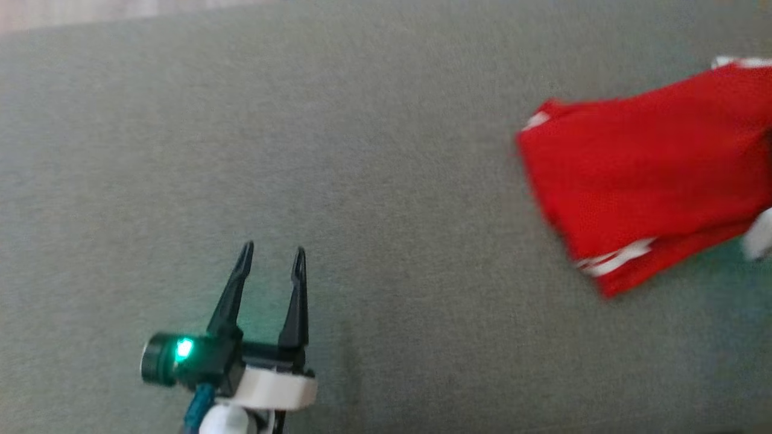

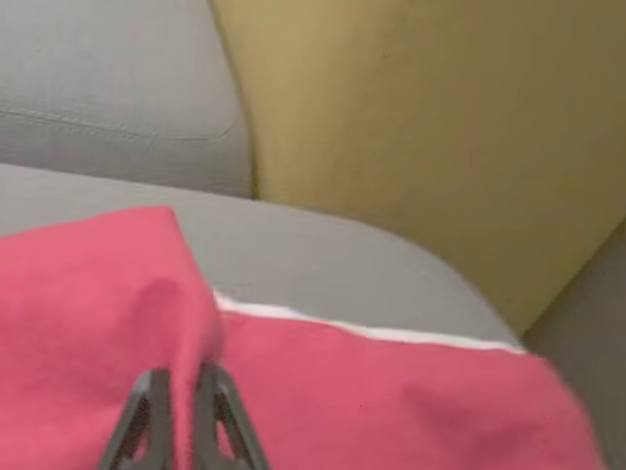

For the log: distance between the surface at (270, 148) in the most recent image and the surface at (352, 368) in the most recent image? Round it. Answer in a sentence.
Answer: The distance of the surface at (270, 148) in the most recent image from the surface at (352, 368) in the most recent image is about 0.33 meters.
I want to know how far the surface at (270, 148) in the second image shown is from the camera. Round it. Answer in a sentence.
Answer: The camera's distance to the surface at (270, 148) in the second image shown comes out to 0.53 meters.
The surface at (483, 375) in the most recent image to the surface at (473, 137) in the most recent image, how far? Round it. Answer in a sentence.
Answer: The distance separating the surface at (483, 375) in the most recent image and the surface at (473, 137) in the most recent image is roughly 0.29 meters.
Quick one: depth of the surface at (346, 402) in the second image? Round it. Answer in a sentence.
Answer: The surface at (346, 402) in the second image has a depth from the camera of 0.21 meters.
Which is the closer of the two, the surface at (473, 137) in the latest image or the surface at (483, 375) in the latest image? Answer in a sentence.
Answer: Checking the surface at (473, 137) in the latest image against the surface at (483, 375) in the latest image, the one with less depth is the surface at (483, 375) in the latest image.
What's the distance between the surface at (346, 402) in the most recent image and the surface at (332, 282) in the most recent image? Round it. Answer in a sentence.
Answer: A straight line from the surface at (346, 402) in the most recent image to the surface at (332, 282) in the most recent image would be 0.15 meters long.
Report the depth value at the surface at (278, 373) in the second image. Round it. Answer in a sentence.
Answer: From the lens, the surface at (278, 373) in the second image is about 0.21 meters away.
